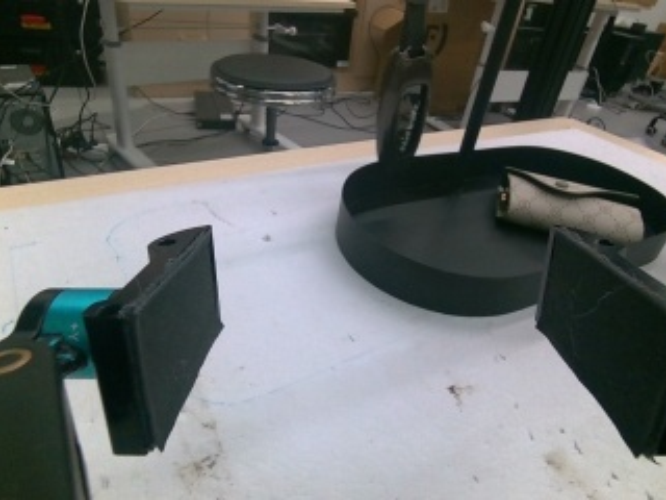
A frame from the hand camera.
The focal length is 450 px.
- closer to viewer the tray at (419, 271) vs the surface at (325, 21): tray at (419, 271)
- camera distance the surface at (429, 182) minus the surface at (538, 259) (inches): 2.5
- nearer to lens (the surface at (244, 403) / the surface at (7, 261)): surface at (244, 403)
